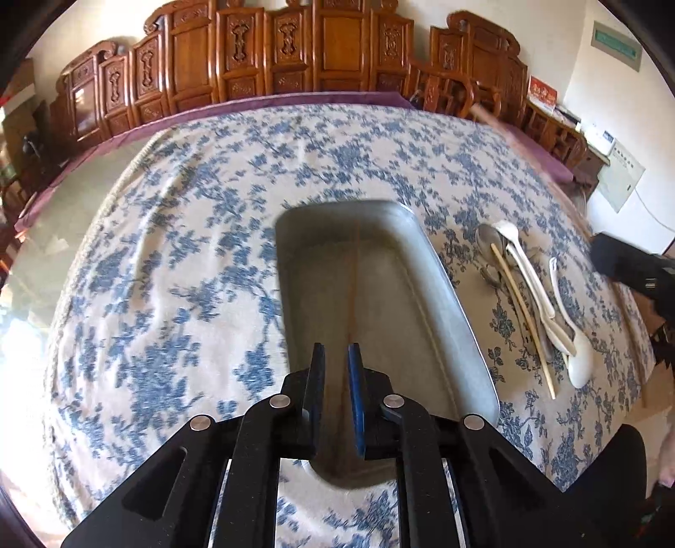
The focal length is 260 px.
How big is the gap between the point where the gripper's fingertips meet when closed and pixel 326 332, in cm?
7.4

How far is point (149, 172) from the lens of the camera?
337 mm

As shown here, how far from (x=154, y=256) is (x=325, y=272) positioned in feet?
0.638

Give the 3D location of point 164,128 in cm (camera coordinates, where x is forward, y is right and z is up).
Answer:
(73.9, -71.0, 65.2)

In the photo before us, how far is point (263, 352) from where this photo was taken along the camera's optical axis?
19.2cm

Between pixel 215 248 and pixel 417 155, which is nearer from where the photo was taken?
pixel 215 248

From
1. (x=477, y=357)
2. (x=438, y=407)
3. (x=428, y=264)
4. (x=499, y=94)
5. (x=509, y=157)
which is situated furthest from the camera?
(x=499, y=94)

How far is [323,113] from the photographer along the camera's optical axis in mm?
478

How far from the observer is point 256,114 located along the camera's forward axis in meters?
0.473

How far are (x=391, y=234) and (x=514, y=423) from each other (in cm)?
21.5

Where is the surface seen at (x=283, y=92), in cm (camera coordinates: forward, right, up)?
(92.3, -24.4, 89.1)

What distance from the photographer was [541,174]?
1.485 feet

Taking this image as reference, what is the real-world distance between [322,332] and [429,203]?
0.222 metres

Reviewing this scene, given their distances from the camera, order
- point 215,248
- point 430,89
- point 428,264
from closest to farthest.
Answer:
1. point 428,264
2. point 215,248
3. point 430,89

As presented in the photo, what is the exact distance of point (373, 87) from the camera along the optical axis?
953mm

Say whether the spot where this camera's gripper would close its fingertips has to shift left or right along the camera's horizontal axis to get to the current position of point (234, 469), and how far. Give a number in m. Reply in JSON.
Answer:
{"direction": "left", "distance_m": 0.025}

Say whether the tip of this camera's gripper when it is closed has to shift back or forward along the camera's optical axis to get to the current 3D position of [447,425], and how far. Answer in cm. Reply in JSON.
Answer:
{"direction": "back", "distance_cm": 6.1}

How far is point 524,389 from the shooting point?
0.593 feet

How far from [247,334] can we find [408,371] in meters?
0.131

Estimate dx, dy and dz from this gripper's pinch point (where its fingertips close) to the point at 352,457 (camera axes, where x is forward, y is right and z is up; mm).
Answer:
(21, 11, -83)

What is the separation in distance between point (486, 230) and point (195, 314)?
0.338m

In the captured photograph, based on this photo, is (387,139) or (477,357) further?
(387,139)

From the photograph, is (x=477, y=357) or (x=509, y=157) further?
(x=509, y=157)

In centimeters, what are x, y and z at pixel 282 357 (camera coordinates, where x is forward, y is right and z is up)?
(19.1, -4.2, -5.4)

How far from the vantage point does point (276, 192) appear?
30.2 centimetres

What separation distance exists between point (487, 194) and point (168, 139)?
0.641 meters

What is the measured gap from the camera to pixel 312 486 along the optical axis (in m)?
0.138
